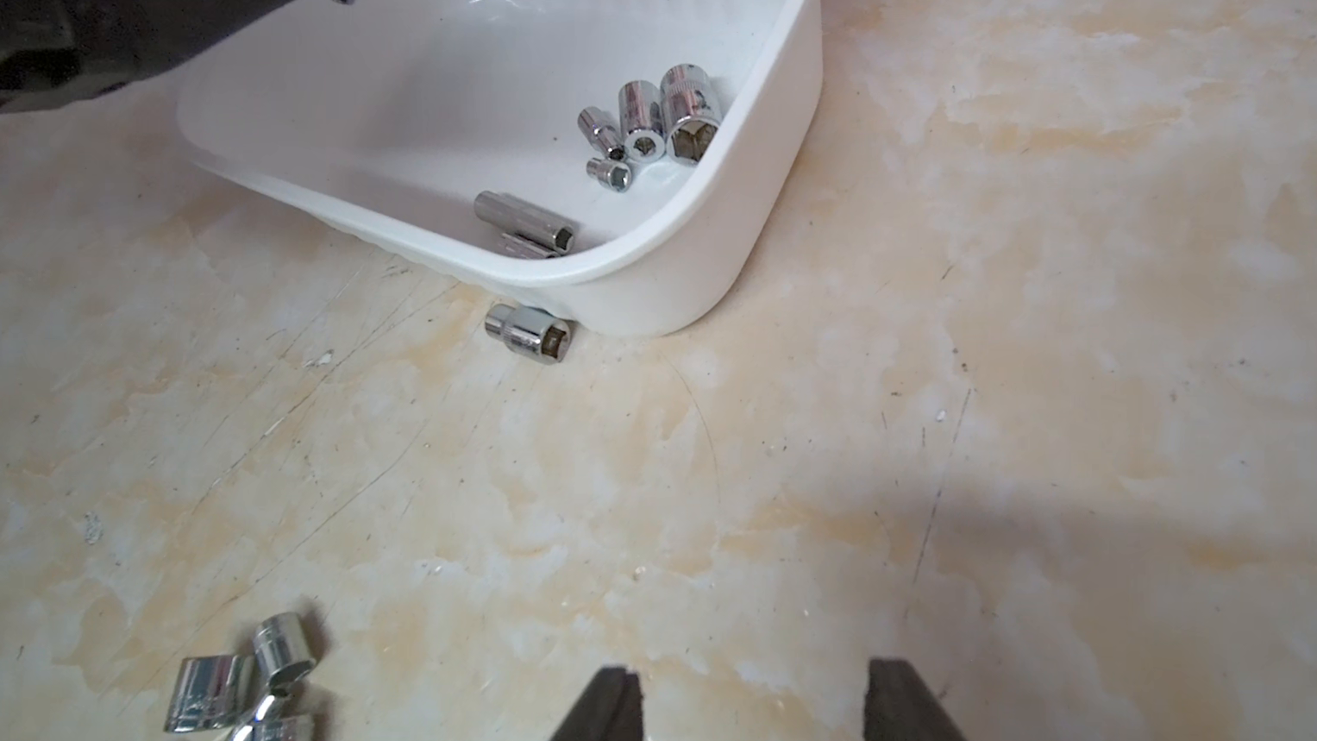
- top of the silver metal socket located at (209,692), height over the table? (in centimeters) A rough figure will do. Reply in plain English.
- Measured up from the table, the highest point of the silver metal socket located at (209,692) is at 2cm.
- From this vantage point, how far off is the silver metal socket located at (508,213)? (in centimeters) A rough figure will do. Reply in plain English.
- Seen from the camera, the silver metal socket located at (508,213) lies at a depth of 24cm.
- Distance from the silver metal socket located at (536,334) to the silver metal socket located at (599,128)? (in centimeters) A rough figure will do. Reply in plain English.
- The silver metal socket located at (536,334) lies at a distance from the silver metal socket located at (599,128) of about 9cm.
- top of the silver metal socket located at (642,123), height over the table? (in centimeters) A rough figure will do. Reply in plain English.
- The top of the silver metal socket located at (642,123) is 2cm above the table.
